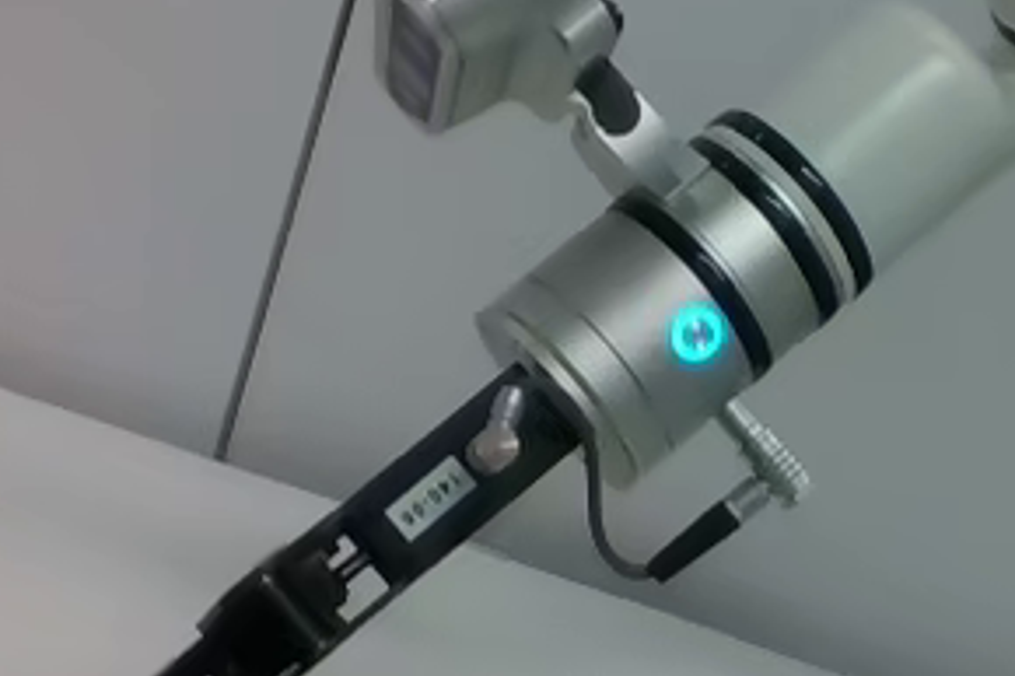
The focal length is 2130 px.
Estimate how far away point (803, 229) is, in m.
0.54
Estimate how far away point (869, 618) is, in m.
0.84
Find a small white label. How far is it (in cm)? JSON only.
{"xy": [442, 488], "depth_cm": 51.4}
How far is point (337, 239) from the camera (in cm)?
82.9
